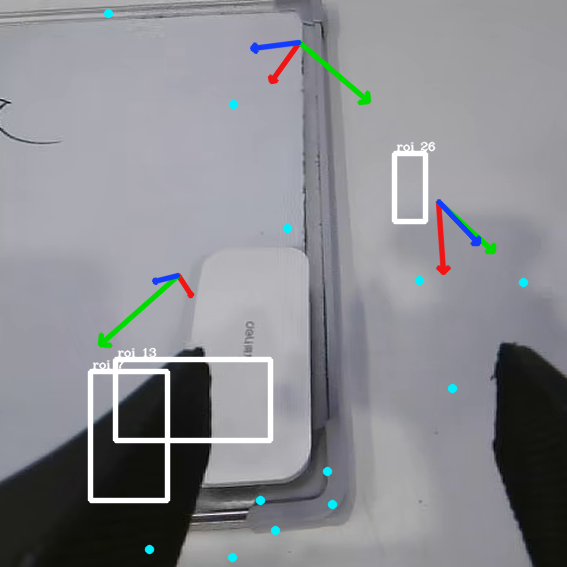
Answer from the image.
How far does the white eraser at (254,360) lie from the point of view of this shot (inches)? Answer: ~11 in
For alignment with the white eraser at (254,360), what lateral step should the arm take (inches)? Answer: 2 in to the left
